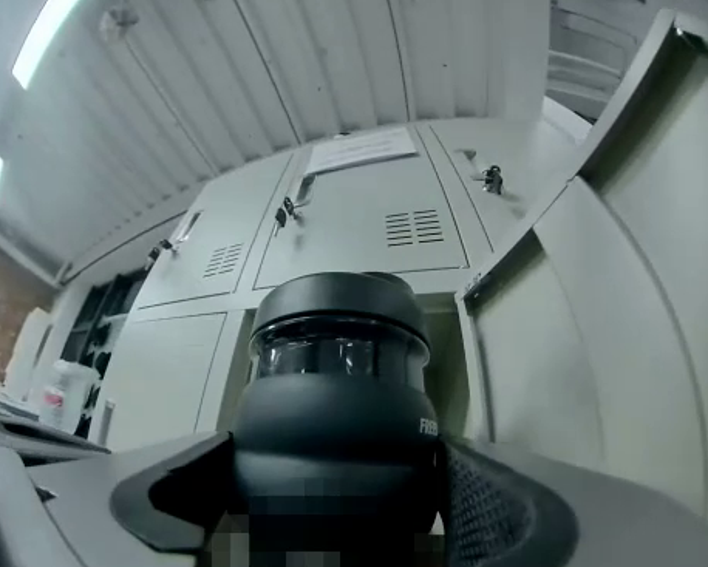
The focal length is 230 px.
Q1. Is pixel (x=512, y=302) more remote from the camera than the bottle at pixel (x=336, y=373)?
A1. yes

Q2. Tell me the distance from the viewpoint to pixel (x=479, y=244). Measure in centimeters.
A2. About 25.9 cm from the camera.

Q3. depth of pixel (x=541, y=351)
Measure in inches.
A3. Close to 5.0 in.

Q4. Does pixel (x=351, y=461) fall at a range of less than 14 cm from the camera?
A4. yes

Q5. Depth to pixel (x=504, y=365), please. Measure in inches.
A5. Its depth is about 6.2 in.

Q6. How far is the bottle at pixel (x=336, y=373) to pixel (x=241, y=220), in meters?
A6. roughly 0.421 m

